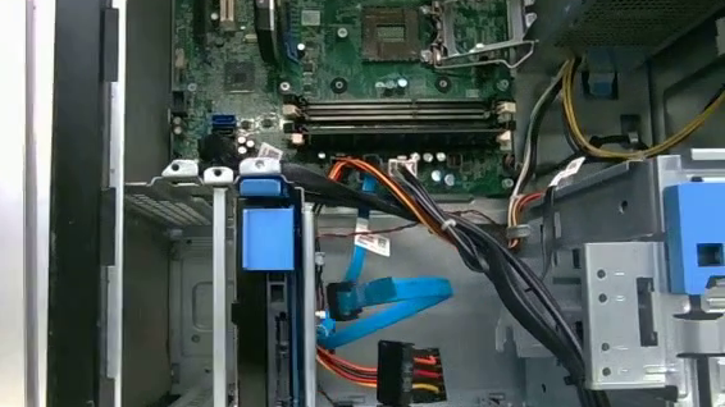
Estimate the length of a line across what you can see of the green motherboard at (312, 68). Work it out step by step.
Real size ≈ 24.0 cm
Edges: (173, 68), (507, 68)
Apparent size = 507 − 173 = 334 px
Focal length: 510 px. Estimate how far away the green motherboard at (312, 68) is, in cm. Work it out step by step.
Depth = focal length × real size ÷ apparent size = 510 × 24.0 ÷ 334 = 36.6 cm
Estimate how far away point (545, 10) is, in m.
0.328
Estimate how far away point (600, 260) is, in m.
0.210
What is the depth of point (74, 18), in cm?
20.4
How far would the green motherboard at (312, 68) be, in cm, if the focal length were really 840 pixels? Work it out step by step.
Depth = focal length × real size ÷ apparent size = 840 × 24.0 ÷ 334 = 60.4 cm
